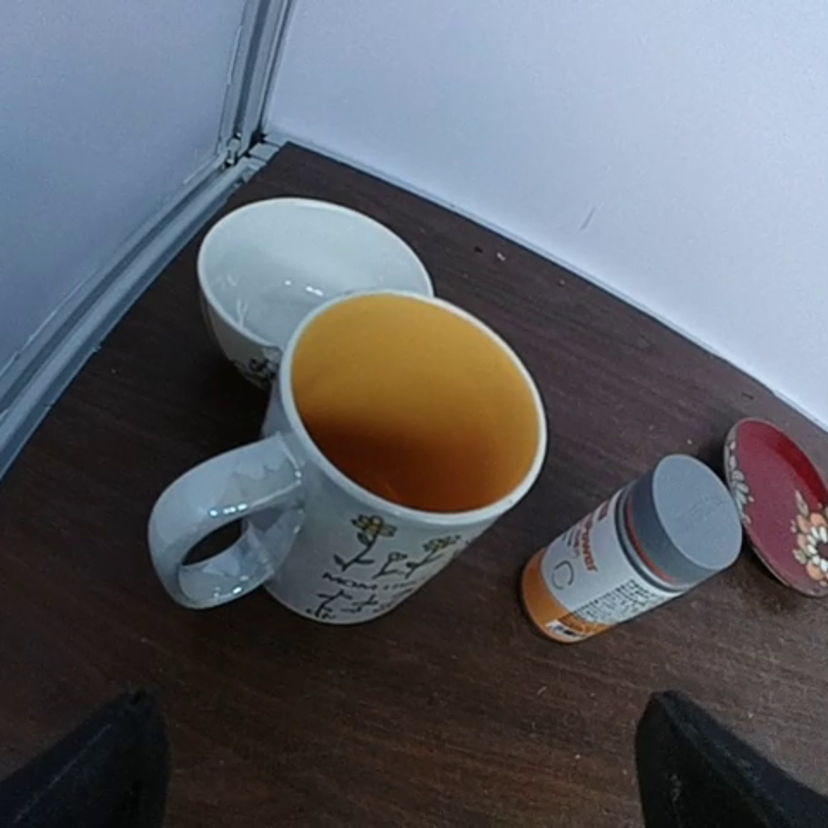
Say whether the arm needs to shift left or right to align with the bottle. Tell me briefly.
The answer is right.

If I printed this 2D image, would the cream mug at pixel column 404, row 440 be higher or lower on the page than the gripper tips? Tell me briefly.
The cream mug at pixel column 404, row 440 is higher in the 2D image.

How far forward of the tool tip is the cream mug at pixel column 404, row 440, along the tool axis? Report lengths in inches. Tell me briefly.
6.5 in in the pointing direction.

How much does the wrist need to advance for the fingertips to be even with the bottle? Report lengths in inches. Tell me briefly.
Close to 4.1 in.

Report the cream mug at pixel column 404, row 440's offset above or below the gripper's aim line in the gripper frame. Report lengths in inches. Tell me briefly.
Go 0.8 in down.

